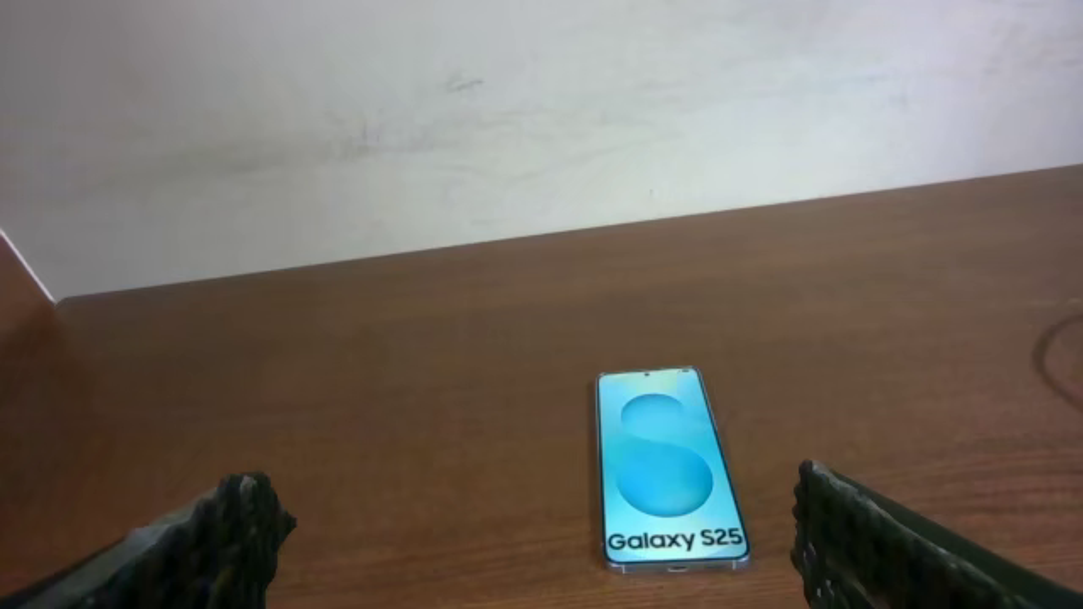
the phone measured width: 7 cm.
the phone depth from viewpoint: 27 cm.
